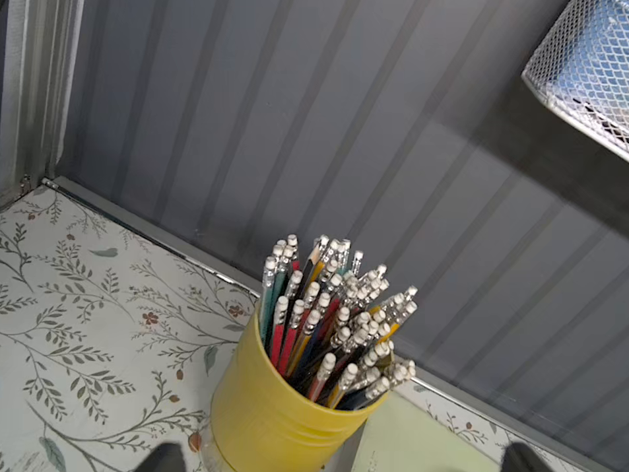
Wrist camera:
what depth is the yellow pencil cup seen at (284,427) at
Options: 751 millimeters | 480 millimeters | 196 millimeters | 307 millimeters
307 millimeters
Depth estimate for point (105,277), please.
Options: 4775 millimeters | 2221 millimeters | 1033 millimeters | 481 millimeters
481 millimeters
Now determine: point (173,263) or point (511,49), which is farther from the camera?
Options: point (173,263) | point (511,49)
point (173,263)
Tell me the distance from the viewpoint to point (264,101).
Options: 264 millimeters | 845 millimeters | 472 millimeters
472 millimeters
